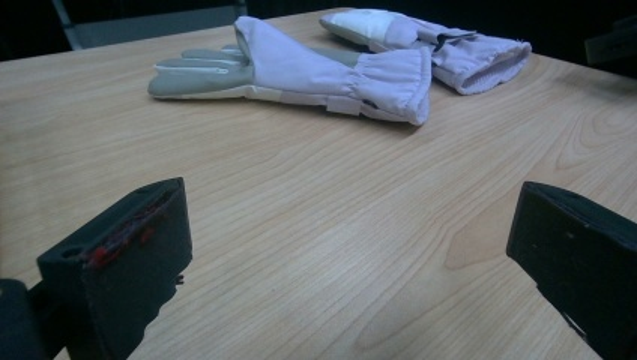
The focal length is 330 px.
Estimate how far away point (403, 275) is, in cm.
15.1
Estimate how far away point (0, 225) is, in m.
0.17
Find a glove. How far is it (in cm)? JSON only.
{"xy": [478, 60], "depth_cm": 30.7}
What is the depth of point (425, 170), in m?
0.21
